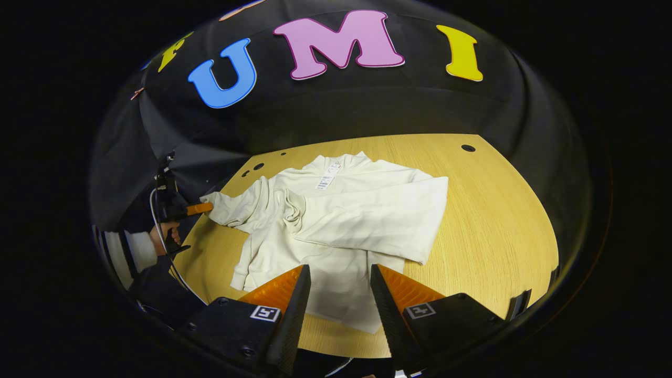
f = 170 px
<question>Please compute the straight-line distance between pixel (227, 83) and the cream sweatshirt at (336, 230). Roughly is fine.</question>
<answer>I get 66 centimetres.</answer>
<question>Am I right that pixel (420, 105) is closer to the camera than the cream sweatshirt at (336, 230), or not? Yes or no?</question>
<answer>no</answer>
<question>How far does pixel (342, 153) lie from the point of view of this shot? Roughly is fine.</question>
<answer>Around 61 centimetres.</answer>
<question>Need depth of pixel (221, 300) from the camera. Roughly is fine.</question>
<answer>6 centimetres or so.</answer>
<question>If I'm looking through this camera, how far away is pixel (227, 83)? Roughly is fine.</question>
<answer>That's 38 centimetres.</answer>
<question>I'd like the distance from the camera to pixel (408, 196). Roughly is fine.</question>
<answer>Maybe 33 centimetres.</answer>
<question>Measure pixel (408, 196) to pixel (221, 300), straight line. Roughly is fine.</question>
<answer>The distance is about 35 centimetres.</answer>
